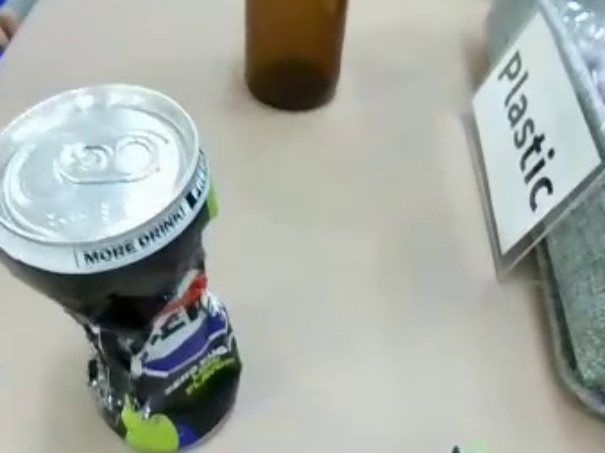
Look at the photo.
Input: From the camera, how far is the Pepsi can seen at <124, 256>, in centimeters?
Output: ~13.8 cm
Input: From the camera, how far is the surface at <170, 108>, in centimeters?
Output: ~16.1 cm
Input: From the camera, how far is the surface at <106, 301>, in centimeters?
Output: ~15.0 cm
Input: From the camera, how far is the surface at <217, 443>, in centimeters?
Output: ~23.4 cm
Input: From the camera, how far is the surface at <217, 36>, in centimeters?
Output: ~40.7 cm
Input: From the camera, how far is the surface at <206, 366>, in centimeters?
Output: ~21.6 cm
